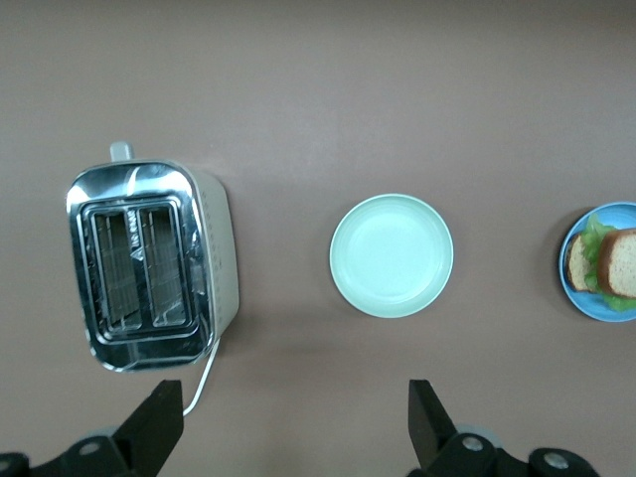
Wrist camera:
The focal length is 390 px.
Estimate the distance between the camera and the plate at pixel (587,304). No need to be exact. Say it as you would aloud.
sixty-four centimetres
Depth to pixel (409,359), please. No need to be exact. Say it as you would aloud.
sixty-five centimetres
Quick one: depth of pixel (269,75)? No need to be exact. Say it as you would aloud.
sixty centimetres
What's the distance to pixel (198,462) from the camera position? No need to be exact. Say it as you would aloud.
sixty-six centimetres
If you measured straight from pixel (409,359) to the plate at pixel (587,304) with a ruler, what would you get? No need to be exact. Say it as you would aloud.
thirty-one centimetres
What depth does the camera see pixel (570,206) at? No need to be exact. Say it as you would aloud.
sixty-four centimetres
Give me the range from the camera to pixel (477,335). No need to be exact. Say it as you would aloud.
sixty-five centimetres
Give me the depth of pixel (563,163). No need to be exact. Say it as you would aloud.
sixty-three centimetres
